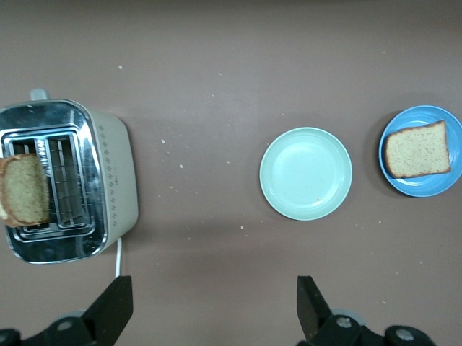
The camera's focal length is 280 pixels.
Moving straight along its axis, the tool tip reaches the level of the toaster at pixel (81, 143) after 10.2 inches.
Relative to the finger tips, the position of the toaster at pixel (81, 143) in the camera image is higher.
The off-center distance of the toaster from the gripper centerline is 8.5 inches left.
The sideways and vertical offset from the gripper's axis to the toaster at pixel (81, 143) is 8.5 inches left and 3.5 inches up.
